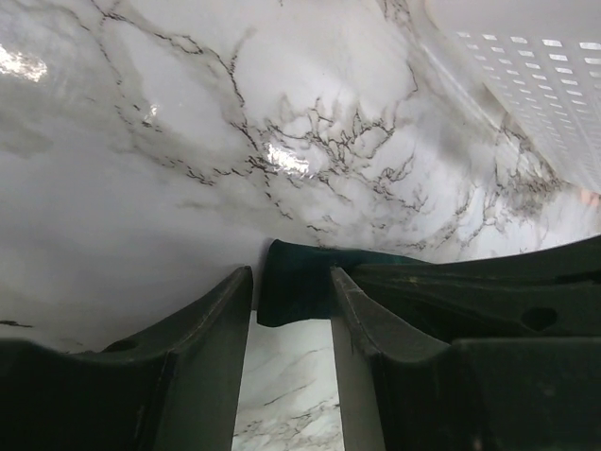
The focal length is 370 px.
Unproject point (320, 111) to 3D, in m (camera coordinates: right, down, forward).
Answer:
(0.009, -0.049, 0.160)

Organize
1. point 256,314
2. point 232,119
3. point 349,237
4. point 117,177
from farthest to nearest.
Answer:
point 349,237, point 256,314, point 232,119, point 117,177

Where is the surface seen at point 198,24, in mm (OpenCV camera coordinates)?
(-33, -66, 121)

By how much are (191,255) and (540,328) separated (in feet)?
0.379

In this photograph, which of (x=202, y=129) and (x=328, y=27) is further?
(x=328, y=27)

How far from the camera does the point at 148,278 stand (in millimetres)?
129

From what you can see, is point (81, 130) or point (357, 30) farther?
point (357, 30)

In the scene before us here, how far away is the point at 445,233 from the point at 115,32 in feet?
0.712

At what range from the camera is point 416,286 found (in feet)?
0.457

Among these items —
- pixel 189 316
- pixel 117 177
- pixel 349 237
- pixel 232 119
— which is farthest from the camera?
pixel 349 237

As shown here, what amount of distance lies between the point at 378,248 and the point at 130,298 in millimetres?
130

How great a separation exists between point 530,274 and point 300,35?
0.121 meters

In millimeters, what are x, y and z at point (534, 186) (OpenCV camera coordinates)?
(213, -35, 333)

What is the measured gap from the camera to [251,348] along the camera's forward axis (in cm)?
16.5

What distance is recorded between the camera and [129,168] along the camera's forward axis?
11.7 cm

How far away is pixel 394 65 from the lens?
18.3 centimetres

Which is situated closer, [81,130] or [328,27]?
[81,130]

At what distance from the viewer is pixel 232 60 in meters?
0.131

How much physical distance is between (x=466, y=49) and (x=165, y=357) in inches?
8.01

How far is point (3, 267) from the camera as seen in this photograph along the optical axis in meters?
0.102

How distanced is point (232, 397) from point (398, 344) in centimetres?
6.2

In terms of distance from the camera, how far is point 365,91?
6.85 inches

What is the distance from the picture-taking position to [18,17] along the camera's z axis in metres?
0.094
